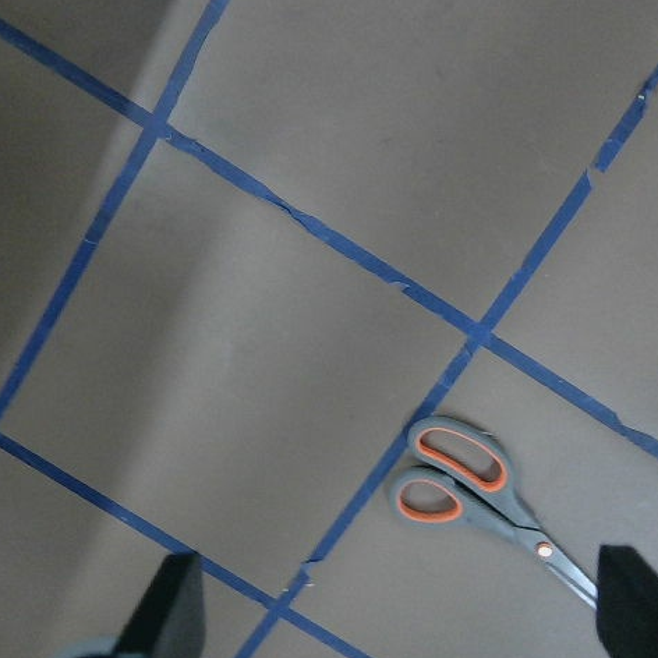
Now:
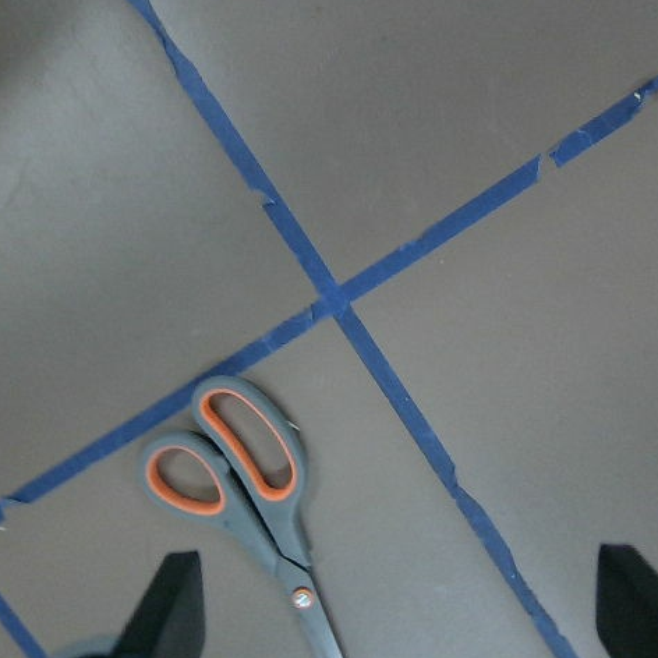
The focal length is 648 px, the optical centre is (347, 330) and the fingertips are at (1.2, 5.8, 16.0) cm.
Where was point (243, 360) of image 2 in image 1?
[432, 402]
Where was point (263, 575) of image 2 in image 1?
[507, 545]
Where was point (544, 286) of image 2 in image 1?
[629, 261]
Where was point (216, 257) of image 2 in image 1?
[384, 339]
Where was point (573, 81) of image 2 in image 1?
[589, 108]
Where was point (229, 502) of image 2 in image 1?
[464, 504]
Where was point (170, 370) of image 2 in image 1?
[384, 429]
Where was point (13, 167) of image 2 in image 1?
[223, 337]
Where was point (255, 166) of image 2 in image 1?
[386, 267]
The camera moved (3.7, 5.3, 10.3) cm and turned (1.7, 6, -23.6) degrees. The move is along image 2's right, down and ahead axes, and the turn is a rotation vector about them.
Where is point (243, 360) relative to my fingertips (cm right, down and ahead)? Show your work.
Match in image 1: (432, 402)
Lens distortion: small
Without the rotation = (432, 402) rotated by (-1.7, -6, 23.6) degrees = (326, 435)
Disparity in x = 326 - 243 = 83 px
Pixels from centre = 326 - 347 = -21 px
Depth = (focal length * move right - pixels from centre * move ahead) / disparity = (648 * 3.7 - (-21) * 10.3) / 83 = (2397.6 - (-216.3)) / 83 = 2613.9 / 83 = 31.5 cm
Right of the camera = (x - centre x) * depth / focal length = (243 - 347) * 31.5 / 648 = -5.1 cm
Down from the camera = (y - centre y) * depth / focal length = (360 - 330) * 31.5 / 648 = 1.5 cm
From the fingertips = (right, down, depth) - fingertips = (-5.1, 1.5, 31.5) - (1.2, 5.8, 16.0) = (-6.3, -4.3, 15.5) cm
Between the fingers? no
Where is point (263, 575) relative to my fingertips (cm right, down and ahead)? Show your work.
Match in image 1: (507, 545)
Lens distortion: small
Without the rotation = (507, 545) rotated by (-1.7, -6, 23.6) degrees = (337, 596)
Disparity in x = 337 - 263 = 74 px
Pixels from centre = 337 - 347 = -10 px
Depth = (focal length * move right - pixels from centre * move ahead) / disparity = (648 * 3.7 - (-10) * 10.3) / 74 = (2397.6 - (-103)) / 74 = 2500.6 / 74 = 33.8 cm
Right of the camera = (x - centre x) * depth / focal length = (263 - 347) * 33.8 / 648 = -4.4 cm
Down from the camera = (y - centre y) * depth / focal length = (575 - 330) * 33.8 / 648 = 12.8 cm
From the fingertips = (right, down, depth) - fingertips = (-4.4, 12.8, 33.8) - (1.2, 5.8, 16.0) = (-5.6, 7.0, 17.8) cm
Between the fingers? no
